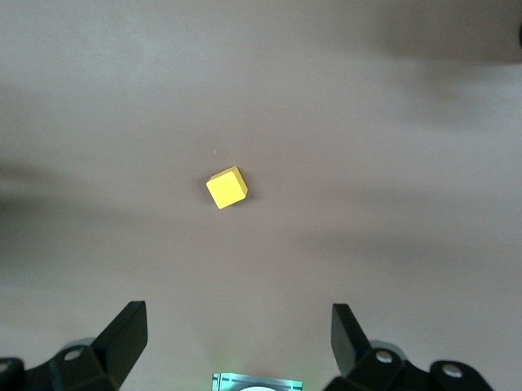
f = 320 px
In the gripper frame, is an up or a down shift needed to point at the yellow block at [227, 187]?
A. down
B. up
B
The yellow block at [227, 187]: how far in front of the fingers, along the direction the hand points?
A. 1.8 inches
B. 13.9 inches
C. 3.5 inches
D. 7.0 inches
B
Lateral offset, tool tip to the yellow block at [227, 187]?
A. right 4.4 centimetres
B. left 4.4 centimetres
B
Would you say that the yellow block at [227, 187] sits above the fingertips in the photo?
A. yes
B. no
A
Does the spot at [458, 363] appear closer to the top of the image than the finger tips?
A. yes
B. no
B
